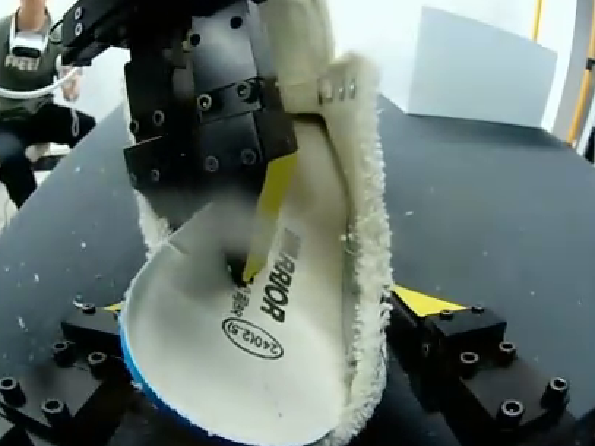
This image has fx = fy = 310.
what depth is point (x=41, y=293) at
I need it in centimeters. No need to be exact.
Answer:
12 centimeters.
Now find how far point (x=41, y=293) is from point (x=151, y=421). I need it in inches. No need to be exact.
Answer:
4 inches.
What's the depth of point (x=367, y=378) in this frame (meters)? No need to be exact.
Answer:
0.07 meters.
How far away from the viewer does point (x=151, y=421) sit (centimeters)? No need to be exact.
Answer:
9 centimeters.
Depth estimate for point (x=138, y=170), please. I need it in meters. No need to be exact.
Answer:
0.09 meters.
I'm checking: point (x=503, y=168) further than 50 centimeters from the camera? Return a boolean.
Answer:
False
